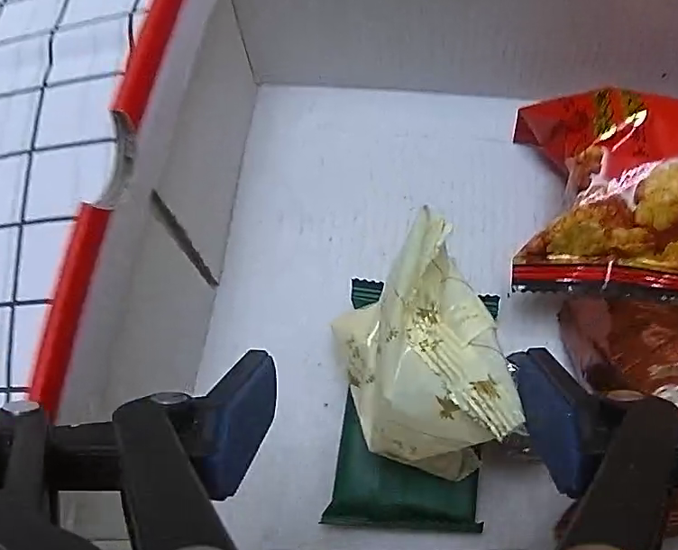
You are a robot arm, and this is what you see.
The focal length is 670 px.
For the log: distance between the spot at pixel (132, 442) and the flat green packet near (397, 491), in m?
0.146 metres.
For the log: distance between the spot at pixel (299, 302) and the white cardboard box near (496, 1), in m?
0.139 metres.
For the log: distance between the spot at pixel (160, 532) and the spot at pixel (621, 266), in m?
0.185 metres.
For the log: distance between the spot at pixel (651, 371) and the spot at pixel (608, 131), in m?
0.083 metres.
